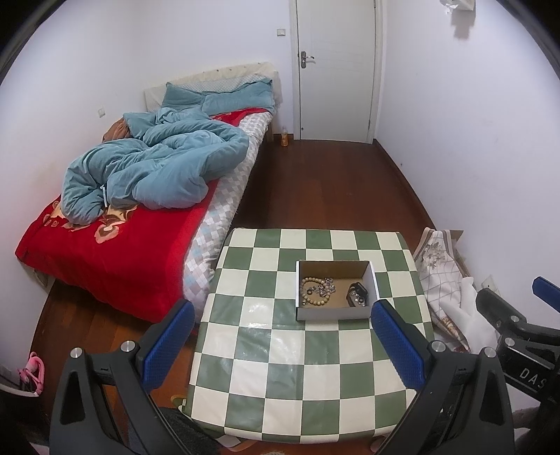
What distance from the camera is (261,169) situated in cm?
188.3

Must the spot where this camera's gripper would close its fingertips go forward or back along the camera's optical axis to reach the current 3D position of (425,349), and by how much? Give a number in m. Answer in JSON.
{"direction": "back", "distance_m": 0.071}

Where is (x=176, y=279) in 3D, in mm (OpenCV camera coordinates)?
(-293, 117, 540)

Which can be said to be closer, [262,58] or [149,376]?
[149,376]

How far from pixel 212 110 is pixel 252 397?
216.2 cm

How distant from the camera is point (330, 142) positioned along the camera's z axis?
2314 millimetres

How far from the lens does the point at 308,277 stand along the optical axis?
1.793 feet

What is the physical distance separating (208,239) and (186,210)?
0.14 metres

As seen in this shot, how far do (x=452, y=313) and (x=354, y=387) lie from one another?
0.59 metres

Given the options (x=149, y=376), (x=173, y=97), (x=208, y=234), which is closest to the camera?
(x=149, y=376)

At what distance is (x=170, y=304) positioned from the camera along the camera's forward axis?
578 mm

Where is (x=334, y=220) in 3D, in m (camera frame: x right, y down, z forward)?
(0.346, -0.111, 1.382)

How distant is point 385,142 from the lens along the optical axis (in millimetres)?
1958

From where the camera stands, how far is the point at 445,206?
1.06 m

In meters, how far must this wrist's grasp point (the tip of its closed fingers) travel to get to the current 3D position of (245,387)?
0.37

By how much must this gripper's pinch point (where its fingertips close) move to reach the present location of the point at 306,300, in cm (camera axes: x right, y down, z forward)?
(6.0, 11.8, 37.7)

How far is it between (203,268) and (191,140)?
1.758 ft

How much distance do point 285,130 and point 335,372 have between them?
2423 millimetres

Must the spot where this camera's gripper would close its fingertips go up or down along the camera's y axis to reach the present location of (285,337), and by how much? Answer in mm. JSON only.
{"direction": "down", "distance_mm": 190}

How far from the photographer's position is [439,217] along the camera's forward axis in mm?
1124

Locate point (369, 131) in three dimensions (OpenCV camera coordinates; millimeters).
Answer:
(1045, -1256, 2176)

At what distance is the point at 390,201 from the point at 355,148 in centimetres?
101.4

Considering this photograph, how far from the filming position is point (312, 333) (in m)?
0.45

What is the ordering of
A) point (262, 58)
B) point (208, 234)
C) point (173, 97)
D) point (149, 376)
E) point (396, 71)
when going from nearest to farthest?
point (149, 376), point (208, 234), point (396, 71), point (262, 58), point (173, 97)

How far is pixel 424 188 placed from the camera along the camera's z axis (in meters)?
1.30

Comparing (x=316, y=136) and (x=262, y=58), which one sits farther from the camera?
(x=316, y=136)

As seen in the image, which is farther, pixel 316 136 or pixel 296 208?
pixel 316 136
